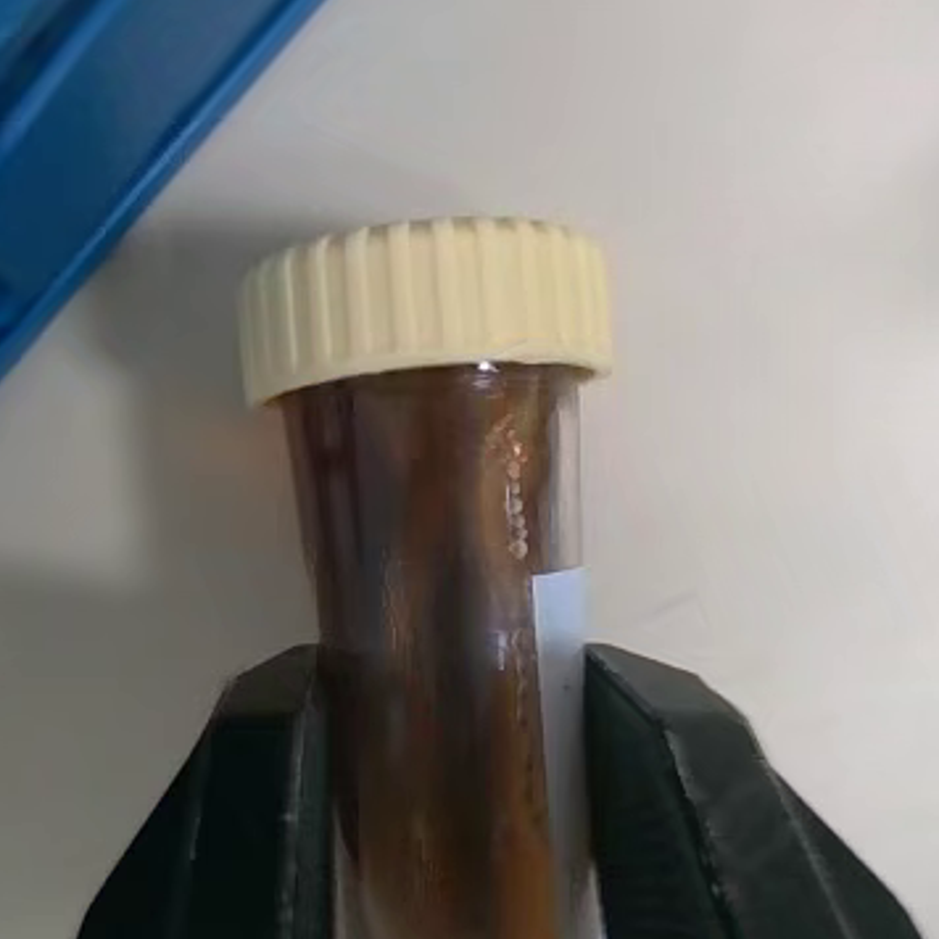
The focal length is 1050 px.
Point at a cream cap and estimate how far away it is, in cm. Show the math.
Location: (425, 309)
Edges: (237, 320), (608, 290)
Size in the image = sqrt((608 - 237)^2 + (320 - 290)^2) = 372 px
Actual size: about 3.1 cm
Distance from the camera = focal length * actual size / size in the image = 1050 * 3.1 / 372 = 8.8 cm
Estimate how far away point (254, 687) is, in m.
0.087
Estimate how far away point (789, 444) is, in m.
0.110
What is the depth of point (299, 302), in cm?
8.2
